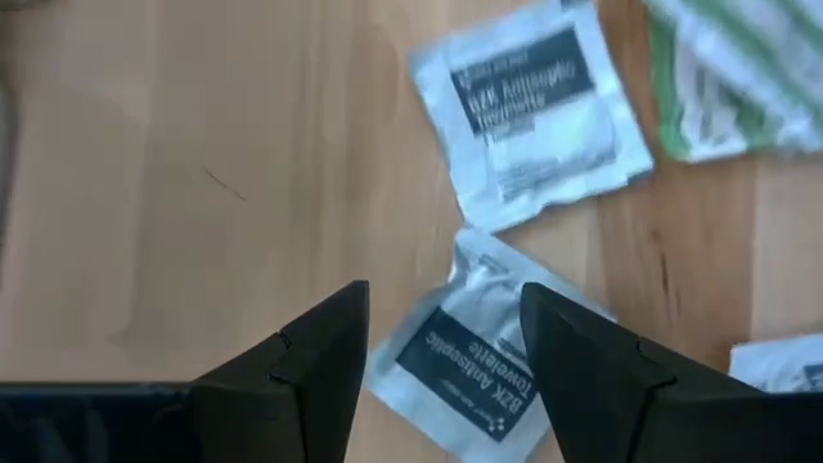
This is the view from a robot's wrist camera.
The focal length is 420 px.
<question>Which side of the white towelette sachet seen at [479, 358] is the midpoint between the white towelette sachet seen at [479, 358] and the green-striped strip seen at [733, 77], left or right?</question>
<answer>Right.</answer>
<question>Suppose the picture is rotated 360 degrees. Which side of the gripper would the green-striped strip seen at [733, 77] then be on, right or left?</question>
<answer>Right.</answer>
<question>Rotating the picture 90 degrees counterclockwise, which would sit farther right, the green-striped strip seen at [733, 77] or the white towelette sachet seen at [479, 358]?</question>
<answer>The white towelette sachet.</answer>
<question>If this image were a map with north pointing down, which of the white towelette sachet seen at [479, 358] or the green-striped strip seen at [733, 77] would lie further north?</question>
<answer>The white towelette sachet.</answer>
